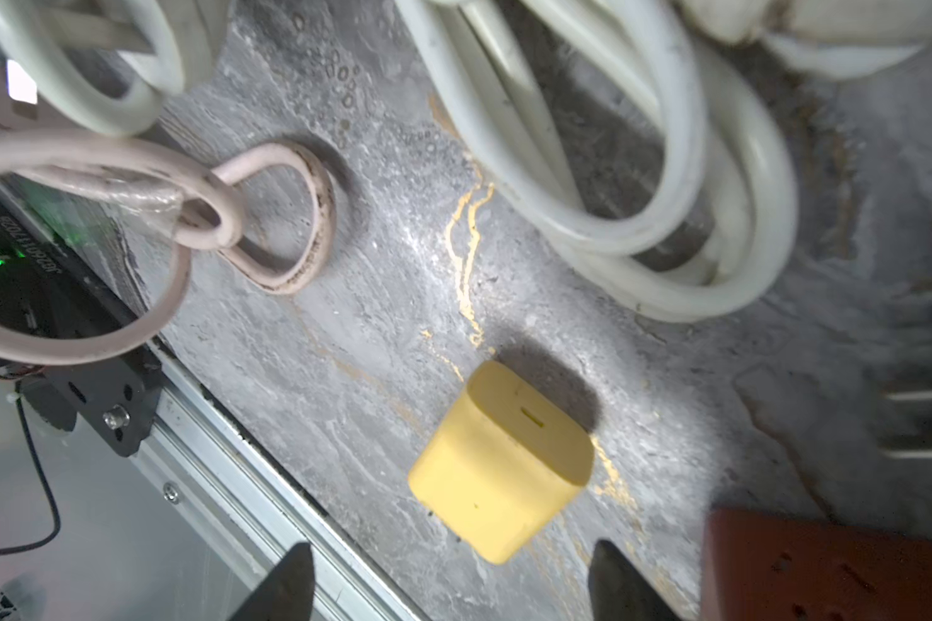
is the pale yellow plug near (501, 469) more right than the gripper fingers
Yes.
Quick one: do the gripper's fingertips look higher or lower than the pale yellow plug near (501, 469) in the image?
Lower.
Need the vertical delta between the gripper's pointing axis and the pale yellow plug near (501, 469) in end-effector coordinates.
Up by 0.003 metres.
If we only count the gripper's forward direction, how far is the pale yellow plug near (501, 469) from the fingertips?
About 0.026 metres.
